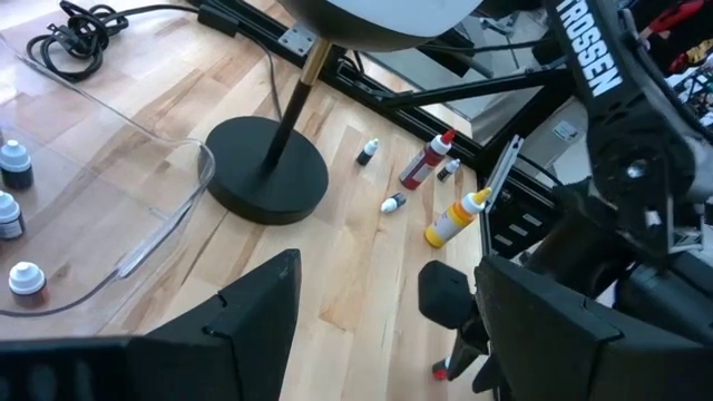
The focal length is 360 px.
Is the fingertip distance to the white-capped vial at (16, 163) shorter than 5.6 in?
no
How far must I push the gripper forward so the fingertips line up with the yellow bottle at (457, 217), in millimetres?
352 mm
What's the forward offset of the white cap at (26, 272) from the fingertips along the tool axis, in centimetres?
11.7 cm
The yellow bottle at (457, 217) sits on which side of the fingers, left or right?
right
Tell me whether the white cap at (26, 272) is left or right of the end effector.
left
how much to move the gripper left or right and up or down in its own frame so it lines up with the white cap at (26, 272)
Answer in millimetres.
239 mm left, then 72 mm down
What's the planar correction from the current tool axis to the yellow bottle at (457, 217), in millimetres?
119 mm right, then 127 mm down
